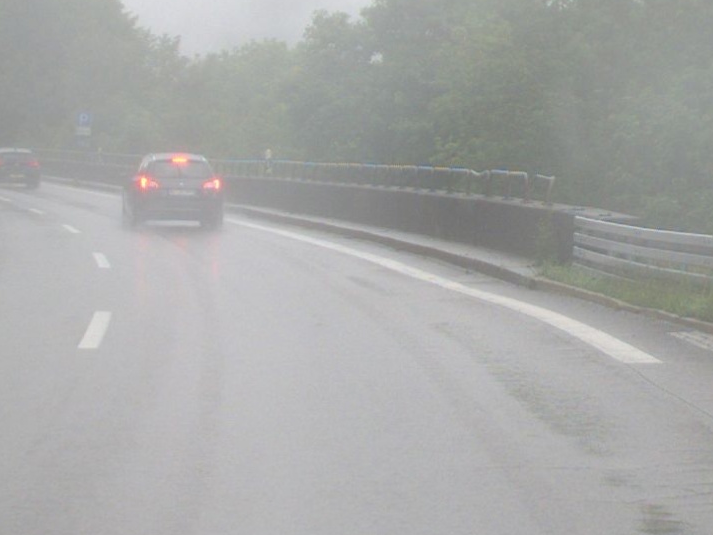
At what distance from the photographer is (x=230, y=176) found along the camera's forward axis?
65896 mm

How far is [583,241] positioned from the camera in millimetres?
42470

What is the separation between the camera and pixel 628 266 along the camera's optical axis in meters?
36.4

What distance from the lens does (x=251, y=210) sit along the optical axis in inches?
2605

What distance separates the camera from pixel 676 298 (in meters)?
32.5

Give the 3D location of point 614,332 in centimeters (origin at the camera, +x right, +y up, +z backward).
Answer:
(219, -55, -2893)

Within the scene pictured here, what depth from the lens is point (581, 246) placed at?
42488 mm

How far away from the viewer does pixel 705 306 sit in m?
30.9

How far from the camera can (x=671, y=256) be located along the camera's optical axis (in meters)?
37.7

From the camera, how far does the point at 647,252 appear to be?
128ft
